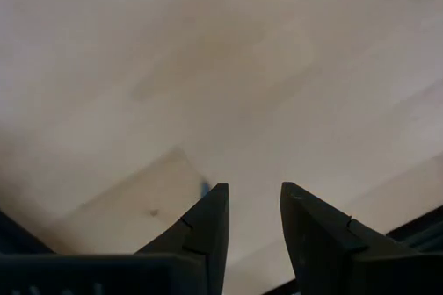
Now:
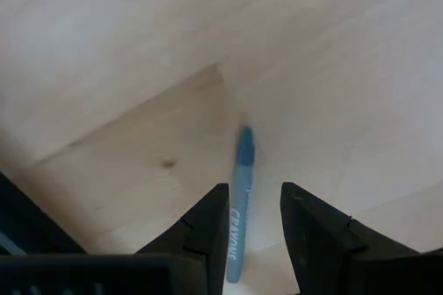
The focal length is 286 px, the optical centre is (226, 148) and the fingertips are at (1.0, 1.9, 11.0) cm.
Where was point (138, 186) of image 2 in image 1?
[133, 229]
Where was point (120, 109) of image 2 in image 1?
[116, 179]
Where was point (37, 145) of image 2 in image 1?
[56, 208]
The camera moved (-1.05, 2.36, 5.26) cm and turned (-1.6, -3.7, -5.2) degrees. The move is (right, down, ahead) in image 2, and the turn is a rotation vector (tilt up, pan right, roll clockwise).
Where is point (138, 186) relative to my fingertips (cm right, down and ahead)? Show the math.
Same point in image 1: (133, 229)
Lens distortion: small
With the camera's turn undone = (133, 229) rotated by (1.6, 3.7, 5.2) degrees = (147, 211)
Shift in y = 211 - 186 = 25 px
Pixels from centre = 211 - 148 = 63 px
Depth = (focal length * move down - pixels from centre * move ahead) / shift = (286 * 2.36 - 63 * 5.26) / 25 = (674.96 - 331.38) / 25 = 343.58 / 25 = 13.7 cm
Right of the camera = (x - centre x) * depth / focal length = (138 - 226) * 13.7 / 286 = -4.2 cm
Down from the camera = (y - centre y) * depth / focal length = (186 - 148) * 13.7 / 286 = 1.8 cm
From the fingertips = (right, down, depth) - fingertips = (-4.2, 1.8, 13.7) - (1.0, 1.9, 11.0) = (-5.2, -0.1, 2.7) cm
Would closing now pinch that exact spot? no
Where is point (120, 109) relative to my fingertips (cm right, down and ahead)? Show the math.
Same point in image 1: (116, 179)
Lens distortion: small
With the camera's turn undone = (116, 179) rotated by (1.6, 3.7, 5.2) degrees = (135, 161)
Shift in y = 161 - 109 = 52 px
Pixels from centre = 161 - 148 = 13 px
Depth = (focal length * move down - pixels from centre * move ahead) / shift = (286 * 2.36 - 13 * 5.26) / 52 = (674.96 - 68.38) / 52 = 606.58 / 52 = 11.7 cm
Right of the camera = (x - centre x) * depth / focal length = (120 - 226) * 11.7 / 286 = -4.3 cm
Down from the camera = (y - centre y) * depth / focal length = (109 - 148) * 11.7 / 286 = -1.6 cm
From the fingertips = (right, down, depth) - fingertips = (-4.3, -1.6, 11.7) - (1.0, 1.9, 11.0) = (-5.3, -3.5, 0.7) cm
Would closing now pinch that exact spot? no
